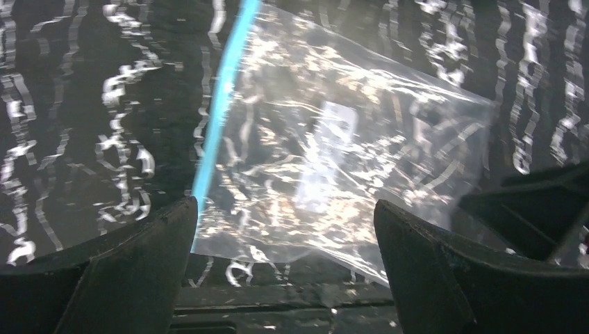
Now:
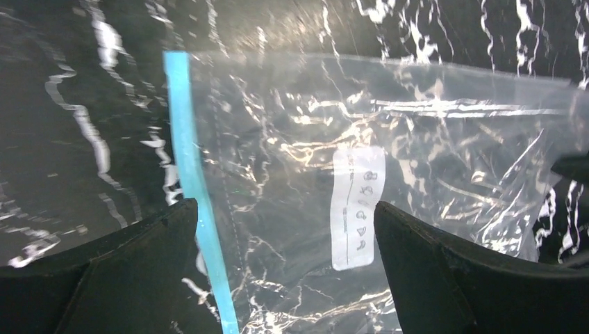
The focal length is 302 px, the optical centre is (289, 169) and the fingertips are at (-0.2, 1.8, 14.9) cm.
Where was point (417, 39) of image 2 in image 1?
[449, 35]
